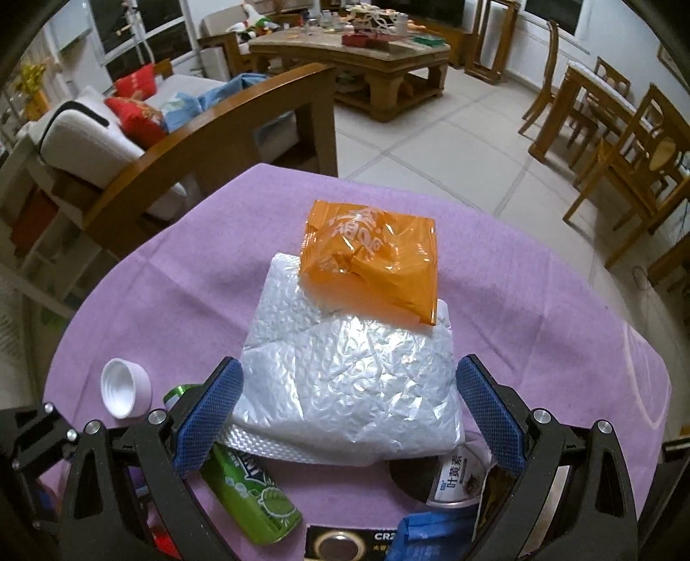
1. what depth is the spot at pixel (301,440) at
~98 mm
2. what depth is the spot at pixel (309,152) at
~897 mm
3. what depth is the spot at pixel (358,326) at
~121 mm
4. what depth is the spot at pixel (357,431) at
~98 mm
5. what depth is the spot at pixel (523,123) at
~1501 mm
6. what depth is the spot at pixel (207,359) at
~141 mm
